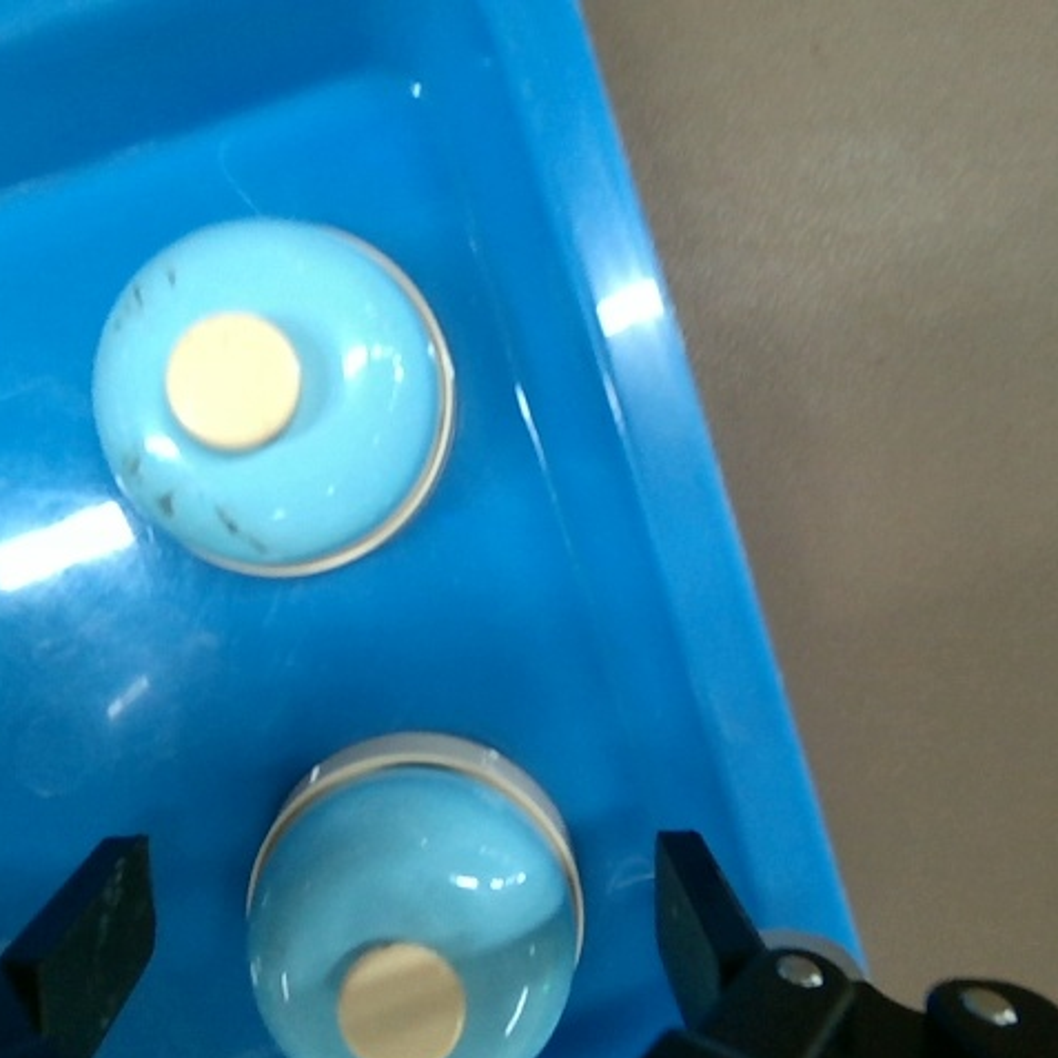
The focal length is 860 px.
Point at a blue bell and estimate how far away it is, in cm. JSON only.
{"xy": [422, 877], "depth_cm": 13.4}
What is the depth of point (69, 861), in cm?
17.4
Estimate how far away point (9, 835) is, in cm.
17.4
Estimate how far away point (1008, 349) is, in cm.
16.4
